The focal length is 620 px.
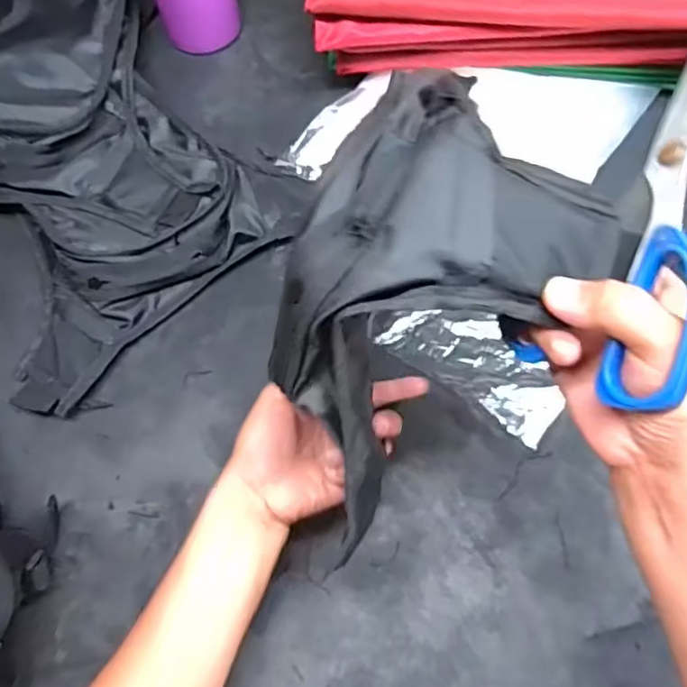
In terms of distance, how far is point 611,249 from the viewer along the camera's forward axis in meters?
0.277

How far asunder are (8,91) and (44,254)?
156 millimetres

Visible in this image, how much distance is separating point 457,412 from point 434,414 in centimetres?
1.8

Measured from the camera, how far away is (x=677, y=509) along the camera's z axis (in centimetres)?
27.2

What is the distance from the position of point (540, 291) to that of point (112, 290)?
14.33 inches

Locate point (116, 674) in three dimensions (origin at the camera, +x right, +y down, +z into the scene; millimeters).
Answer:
(-128, 188, 352)

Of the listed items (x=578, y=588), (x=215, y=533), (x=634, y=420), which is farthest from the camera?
(x=578, y=588)

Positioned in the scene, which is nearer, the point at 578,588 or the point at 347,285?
the point at 347,285

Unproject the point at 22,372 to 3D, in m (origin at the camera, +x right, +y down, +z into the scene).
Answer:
(-0.262, 0.024, 0.509)

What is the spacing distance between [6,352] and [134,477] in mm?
162

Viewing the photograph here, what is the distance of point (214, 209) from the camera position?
0.537 meters

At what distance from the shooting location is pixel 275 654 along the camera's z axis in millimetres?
422

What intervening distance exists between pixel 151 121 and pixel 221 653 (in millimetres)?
452

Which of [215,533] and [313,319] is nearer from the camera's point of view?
[313,319]

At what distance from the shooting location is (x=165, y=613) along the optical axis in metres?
0.363

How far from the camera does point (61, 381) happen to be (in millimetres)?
498

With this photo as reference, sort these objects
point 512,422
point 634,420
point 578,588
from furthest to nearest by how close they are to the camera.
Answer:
point 512,422, point 578,588, point 634,420

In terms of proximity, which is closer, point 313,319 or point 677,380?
point 677,380

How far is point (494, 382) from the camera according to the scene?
1.616ft

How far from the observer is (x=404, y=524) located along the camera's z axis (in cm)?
45.2

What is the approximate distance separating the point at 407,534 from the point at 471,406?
0.109 meters

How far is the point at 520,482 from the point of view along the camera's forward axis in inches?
18.16

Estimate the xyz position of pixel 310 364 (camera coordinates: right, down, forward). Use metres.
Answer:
(-0.016, 0.011, 0.309)
